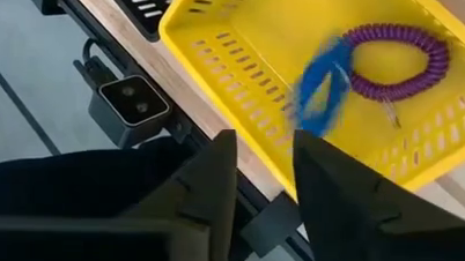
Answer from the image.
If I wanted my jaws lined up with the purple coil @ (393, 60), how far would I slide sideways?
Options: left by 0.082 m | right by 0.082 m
right by 0.082 m
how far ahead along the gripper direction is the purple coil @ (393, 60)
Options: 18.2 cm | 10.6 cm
10.6 cm
